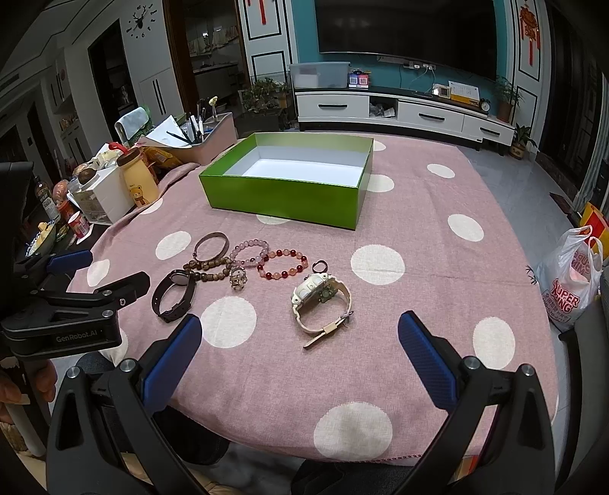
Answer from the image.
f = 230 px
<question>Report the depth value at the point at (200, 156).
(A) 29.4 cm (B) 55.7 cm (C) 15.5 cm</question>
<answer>B</answer>
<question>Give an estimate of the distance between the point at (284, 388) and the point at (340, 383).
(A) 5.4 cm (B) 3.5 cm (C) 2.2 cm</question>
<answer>A</answer>
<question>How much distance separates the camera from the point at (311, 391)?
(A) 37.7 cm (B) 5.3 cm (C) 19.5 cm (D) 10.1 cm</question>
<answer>C</answer>
